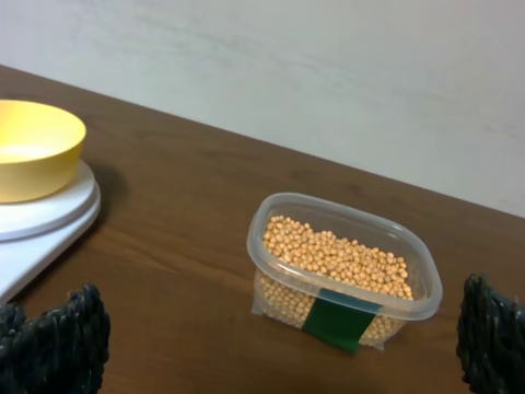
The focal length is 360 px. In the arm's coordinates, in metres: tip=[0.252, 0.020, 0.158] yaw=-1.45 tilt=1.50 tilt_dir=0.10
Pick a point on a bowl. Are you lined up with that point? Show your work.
Bowl: pixel (7, 142)
Spot straight below the gripper: below the picture
Gap right in the picture ~ -0.239 m
Gap up in the picture ~ 0.244 m
Picture right, in the arm's axes = (cos(yaw), sin(yaw)) = (cos(-1.45), sin(-1.45)) = (0.121, -0.993)
Picture up, in the arm's axes = (-sin(yaw), cos(yaw)) = (0.993, 0.121)
Move = gap right * picture right + gap up * picture up = -0.239 * (0.121, -0.993) + 0.244 * (0.993, 0.121) = (0.213, 0.267) m
Target = tip + move = (0.252, 0.020) + (0.213, 0.267) = (0.465, 0.287) m
Distance to move = sqrt(0.213**2 + 0.267**2) = 0.342 m
Lined up (within 0.02 m)? 0.342 >= 0.02, so no
